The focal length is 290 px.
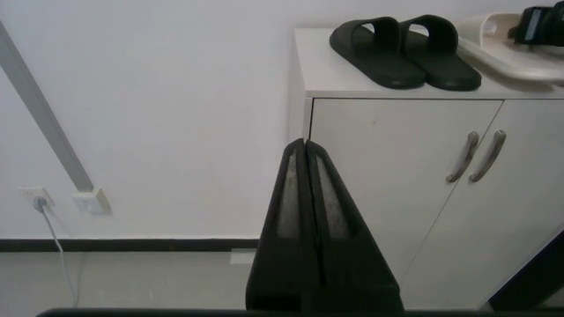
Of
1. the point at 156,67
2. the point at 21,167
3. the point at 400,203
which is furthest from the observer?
the point at 21,167

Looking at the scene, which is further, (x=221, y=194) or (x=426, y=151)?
(x=221, y=194)

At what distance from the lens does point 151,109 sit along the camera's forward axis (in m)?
0.601

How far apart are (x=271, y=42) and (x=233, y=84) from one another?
0.366ft

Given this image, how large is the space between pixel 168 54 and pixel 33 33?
0.231 m

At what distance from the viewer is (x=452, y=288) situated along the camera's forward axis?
63.5cm

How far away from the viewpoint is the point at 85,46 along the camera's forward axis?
0.518m

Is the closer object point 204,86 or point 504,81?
point 504,81

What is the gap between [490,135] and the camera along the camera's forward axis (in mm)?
358

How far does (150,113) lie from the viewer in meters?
0.606

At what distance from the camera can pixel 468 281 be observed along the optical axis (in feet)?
2.008

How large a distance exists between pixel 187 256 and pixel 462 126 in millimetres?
832

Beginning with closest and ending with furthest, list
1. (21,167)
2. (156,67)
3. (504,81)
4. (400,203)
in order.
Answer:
(504,81)
(400,203)
(156,67)
(21,167)

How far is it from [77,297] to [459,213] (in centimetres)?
98.1

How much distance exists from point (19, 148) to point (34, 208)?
0.199 metres

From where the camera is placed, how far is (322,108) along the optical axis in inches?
12.46

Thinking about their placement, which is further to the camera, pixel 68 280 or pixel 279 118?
pixel 68 280

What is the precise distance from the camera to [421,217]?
1.502 feet

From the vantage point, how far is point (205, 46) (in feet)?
1.729

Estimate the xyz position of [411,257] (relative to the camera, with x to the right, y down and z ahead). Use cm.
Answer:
(25.3, 18.5, 54.2)

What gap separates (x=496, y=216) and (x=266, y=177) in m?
0.477

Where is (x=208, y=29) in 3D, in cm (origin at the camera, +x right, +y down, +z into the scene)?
(-12.5, -23.5, 51.0)

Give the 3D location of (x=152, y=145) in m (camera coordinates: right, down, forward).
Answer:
(-0.289, -0.035, 0.658)
